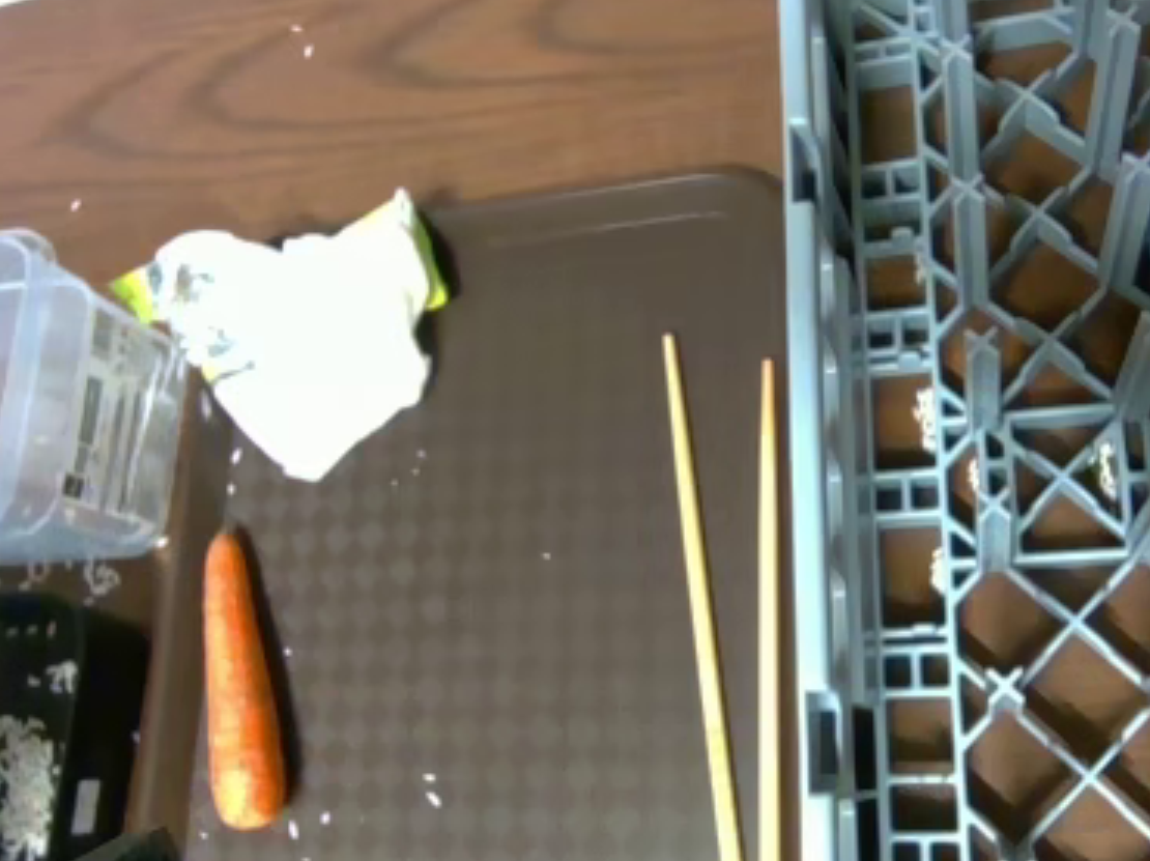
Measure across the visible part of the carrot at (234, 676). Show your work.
True size ≈ 13.0 cm
Edge pixels: (217, 540), (253, 827)
Apparent size = sqrt((253 - 217)^2 + (827 - 540)^2) = 289 px
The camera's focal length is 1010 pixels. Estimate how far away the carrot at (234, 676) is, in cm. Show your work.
Depth = focal length * true size / apparent size = 1010 * 13.0 / 289 = 45.4 cm
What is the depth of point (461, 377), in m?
0.461
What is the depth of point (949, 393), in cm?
39.0
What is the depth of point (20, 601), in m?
0.480
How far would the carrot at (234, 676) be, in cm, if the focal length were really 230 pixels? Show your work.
Depth = focal length * true size / apparent size = 230 * 13.0 / 289 = 10.3 cm
